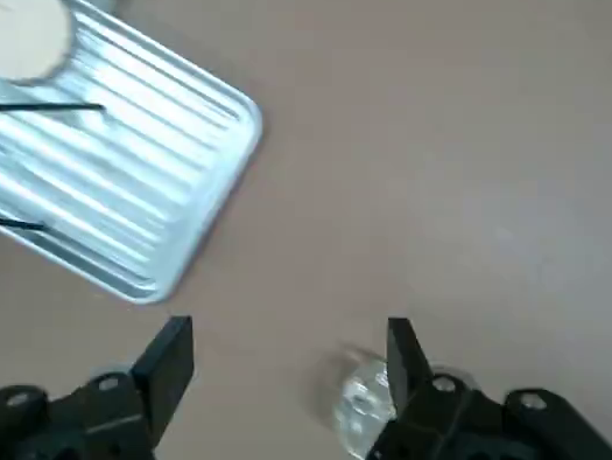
Prompt: Please say if the tray at (117, 203) is on the left or right of the tool.
Response: Left

Prompt: which direction should the robot hand go, and how much, to face the tripod at (39, 107) straight on
Response: Left 22.7 centimetres and up 8.8 centimetres

Prompt: Would moving the gripper 40 centimetres in its pointing direction leave it still before the tripod at (39, 107)?
Response: No

Prompt: How far in the gripper's pointing direction does the tray at (117, 203) lie beyond the fingertips?
Response: 22.7 centimetres

Prompt: Need the vertical delta between the gripper's pointing axis and the tray at (117, 203) in tool coordinates.
Response: Up 0.7 centimetres

